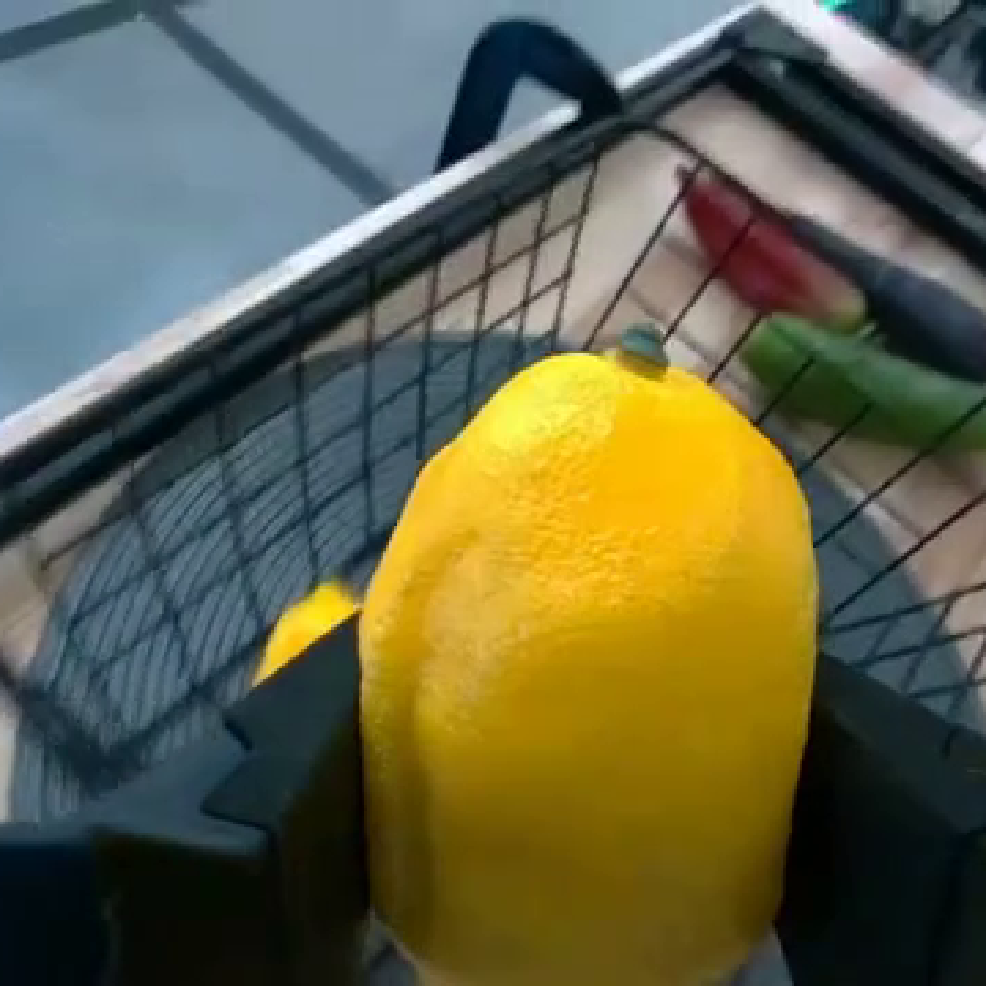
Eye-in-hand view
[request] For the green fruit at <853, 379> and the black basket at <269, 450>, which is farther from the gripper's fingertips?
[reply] The green fruit.
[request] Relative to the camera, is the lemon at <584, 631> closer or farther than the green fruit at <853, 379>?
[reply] Closer.
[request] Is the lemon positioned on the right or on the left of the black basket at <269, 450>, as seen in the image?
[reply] Right.
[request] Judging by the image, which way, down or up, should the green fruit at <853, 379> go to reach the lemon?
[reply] Down.
